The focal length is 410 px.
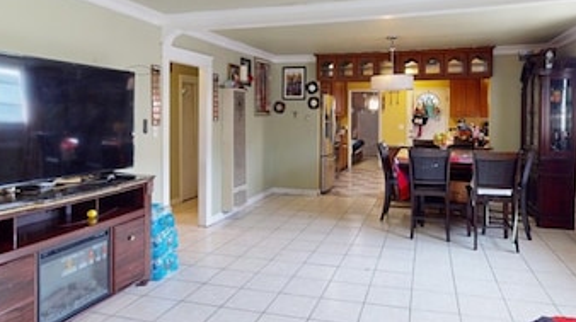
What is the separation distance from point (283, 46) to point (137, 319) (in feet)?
13.5

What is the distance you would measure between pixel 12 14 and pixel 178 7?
1387 mm

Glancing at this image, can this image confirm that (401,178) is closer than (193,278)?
No

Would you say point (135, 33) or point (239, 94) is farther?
point (239, 94)

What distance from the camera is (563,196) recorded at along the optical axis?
461 cm

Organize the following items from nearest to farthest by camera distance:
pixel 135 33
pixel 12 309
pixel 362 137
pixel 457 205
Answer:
1. pixel 12 309
2. pixel 135 33
3. pixel 457 205
4. pixel 362 137

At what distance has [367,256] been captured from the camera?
3.94m

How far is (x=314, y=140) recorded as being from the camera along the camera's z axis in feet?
21.9

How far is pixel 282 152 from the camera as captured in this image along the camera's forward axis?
22.7 ft

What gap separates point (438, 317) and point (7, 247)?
8.54 ft

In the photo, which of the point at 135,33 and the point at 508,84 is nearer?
the point at 135,33

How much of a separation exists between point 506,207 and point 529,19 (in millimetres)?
2008

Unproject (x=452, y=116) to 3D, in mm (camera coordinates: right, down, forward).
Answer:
(3176, -877, 7576)

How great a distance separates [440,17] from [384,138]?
22.6ft

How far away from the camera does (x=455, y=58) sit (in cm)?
573

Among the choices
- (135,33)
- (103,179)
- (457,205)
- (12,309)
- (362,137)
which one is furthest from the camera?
(362,137)

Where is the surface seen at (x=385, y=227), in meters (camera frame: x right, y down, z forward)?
(1.20, 0.78, 4.94)

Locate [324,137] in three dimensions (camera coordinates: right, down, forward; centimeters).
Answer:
(64, -43, 678)

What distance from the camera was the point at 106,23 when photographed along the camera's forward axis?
3370 mm

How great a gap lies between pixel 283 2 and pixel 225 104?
2.11 metres

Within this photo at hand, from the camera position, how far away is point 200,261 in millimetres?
3858

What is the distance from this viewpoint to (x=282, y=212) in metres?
5.74

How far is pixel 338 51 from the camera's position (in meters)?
6.12
